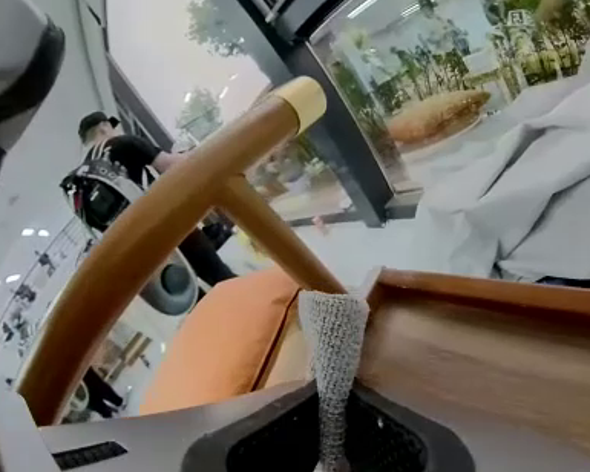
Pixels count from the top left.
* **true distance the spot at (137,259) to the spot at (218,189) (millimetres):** 46
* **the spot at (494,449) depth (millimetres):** 44
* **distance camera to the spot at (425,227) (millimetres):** 494
